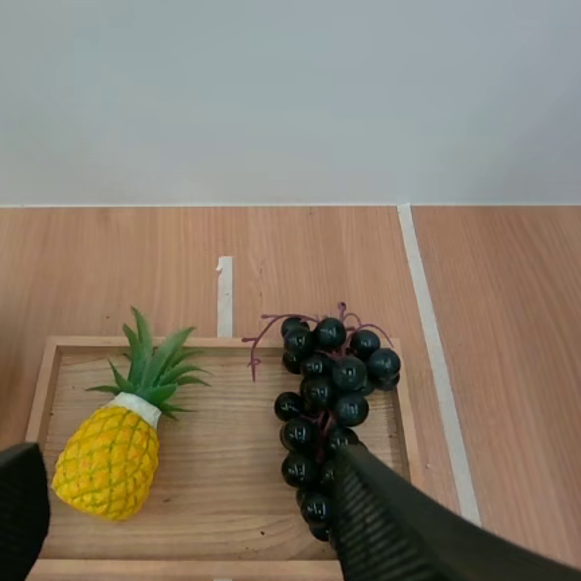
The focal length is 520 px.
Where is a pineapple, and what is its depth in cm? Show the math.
Location: (106, 466)
Edge pixels: (84, 512), (176, 333)
Apparent size = √((176 - 84)² + (512 - 333)²) = 201 px
Real size ≈ 12.3 cm
Distance from the camera = focal length · real size / apparent size = 520 · 12.3 / 201 = 31.8 cm
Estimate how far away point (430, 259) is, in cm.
45.1
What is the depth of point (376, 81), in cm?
36.9
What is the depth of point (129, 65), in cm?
35.6
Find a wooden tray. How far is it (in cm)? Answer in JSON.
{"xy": [220, 515], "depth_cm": 33.6}
